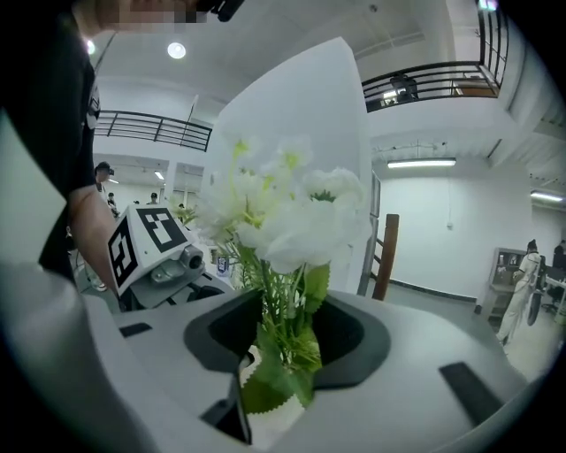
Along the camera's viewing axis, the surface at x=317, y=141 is 16.2in out.
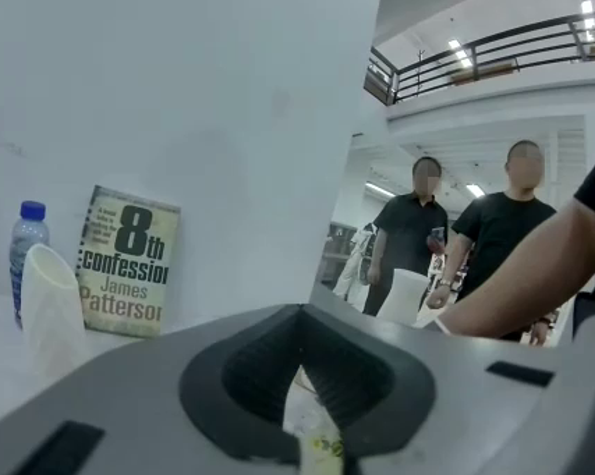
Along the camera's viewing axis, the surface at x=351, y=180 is 163.2in out.
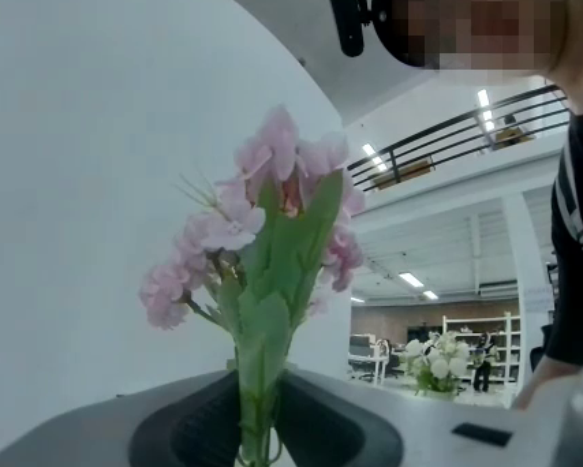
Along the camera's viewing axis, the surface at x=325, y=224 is 3.7in out.
